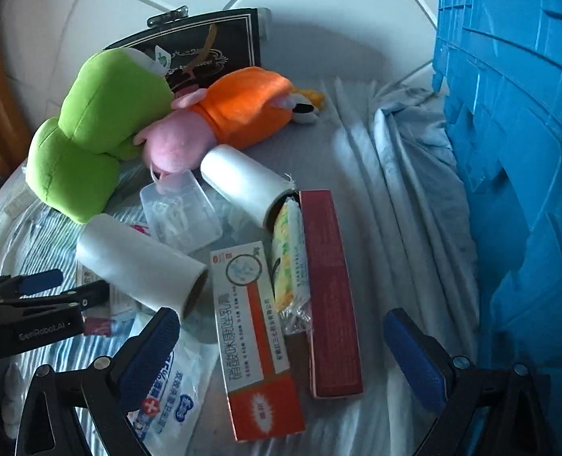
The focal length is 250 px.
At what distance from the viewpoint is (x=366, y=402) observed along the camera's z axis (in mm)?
121

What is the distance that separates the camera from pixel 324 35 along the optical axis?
0.418 metres

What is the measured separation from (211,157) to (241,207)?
2.48 inches

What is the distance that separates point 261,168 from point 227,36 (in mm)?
275

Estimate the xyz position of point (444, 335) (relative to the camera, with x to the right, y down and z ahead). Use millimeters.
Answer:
(111, 71, 129)

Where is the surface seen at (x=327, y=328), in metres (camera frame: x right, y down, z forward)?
(0.024, 0.051, 0.118)

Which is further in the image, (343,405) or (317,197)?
(317,197)

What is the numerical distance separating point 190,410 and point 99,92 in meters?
0.268

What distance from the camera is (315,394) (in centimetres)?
9.9

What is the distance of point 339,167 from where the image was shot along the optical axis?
0.248 m

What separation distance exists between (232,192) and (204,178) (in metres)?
0.044

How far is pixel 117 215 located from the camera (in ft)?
0.776

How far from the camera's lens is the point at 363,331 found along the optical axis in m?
0.151

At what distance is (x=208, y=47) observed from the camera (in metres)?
0.303

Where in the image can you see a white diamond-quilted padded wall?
(134, 12)

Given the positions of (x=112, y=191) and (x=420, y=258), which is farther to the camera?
(x=112, y=191)

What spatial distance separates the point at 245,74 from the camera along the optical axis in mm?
233
